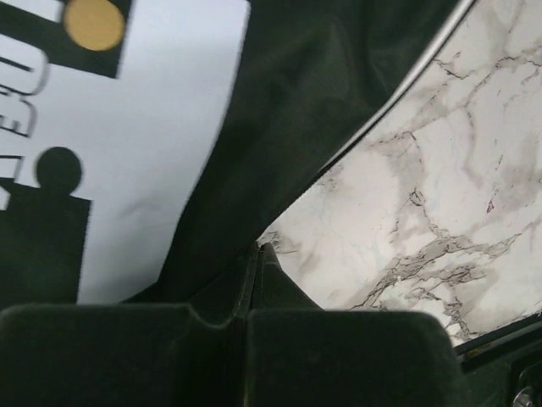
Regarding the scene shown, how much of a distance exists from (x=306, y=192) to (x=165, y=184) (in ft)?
0.213

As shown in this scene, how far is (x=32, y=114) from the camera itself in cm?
10.9

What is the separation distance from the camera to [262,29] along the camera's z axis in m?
0.133

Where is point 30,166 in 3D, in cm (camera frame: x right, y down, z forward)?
(-8.3, -1.4, 11.3)

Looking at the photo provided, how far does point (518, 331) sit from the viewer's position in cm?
28.0

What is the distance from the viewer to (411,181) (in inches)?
7.23

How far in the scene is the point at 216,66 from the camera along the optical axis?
13.0cm

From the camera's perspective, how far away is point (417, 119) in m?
0.174

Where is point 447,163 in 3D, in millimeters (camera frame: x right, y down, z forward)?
(101, -26, 191)

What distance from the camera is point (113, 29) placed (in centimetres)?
11.1

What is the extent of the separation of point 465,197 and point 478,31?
0.093 meters

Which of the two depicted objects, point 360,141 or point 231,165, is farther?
point 360,141

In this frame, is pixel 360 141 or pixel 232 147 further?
pixel 360 141

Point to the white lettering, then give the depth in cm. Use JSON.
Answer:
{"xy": [152, 144], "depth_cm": 12.6}

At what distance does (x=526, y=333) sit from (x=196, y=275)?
30.2 cm

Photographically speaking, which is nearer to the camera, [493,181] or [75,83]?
[75,83]

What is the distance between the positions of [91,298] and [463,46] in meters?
0.215

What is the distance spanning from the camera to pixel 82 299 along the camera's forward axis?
13.0cm
